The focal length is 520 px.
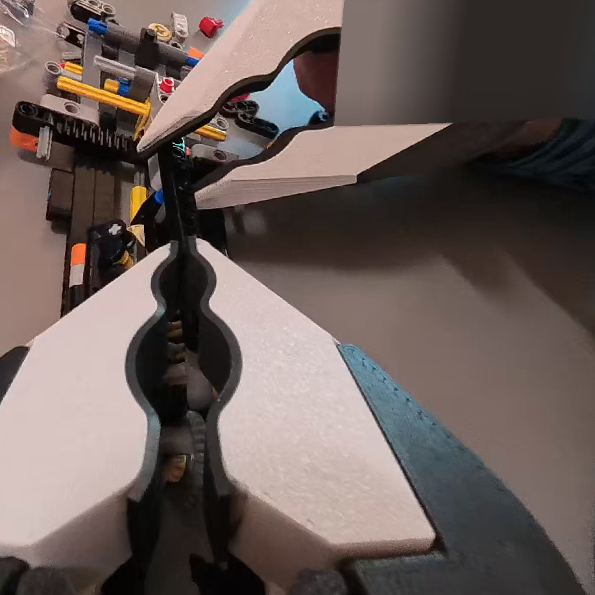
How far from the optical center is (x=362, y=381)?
0.092m

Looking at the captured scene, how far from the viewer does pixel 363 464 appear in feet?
0.251

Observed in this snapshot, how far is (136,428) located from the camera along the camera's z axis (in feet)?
0.245

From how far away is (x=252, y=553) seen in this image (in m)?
0.071

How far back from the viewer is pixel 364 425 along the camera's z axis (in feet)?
0.272

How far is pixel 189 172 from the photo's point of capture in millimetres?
180

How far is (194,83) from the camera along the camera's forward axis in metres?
0.170

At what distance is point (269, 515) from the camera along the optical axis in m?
0.067
